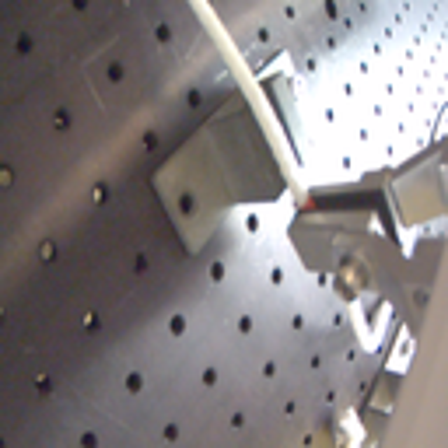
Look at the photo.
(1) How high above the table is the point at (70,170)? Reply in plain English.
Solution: It's 0.0 cm up.
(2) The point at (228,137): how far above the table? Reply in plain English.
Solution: It's 1.6 cm up.
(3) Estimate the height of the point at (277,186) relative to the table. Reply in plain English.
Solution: Its height is 2.9 cm.
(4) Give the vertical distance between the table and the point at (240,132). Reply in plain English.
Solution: It's 2.4 cm up.
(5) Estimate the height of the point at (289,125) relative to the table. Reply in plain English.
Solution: Its height is 2.8 cm.
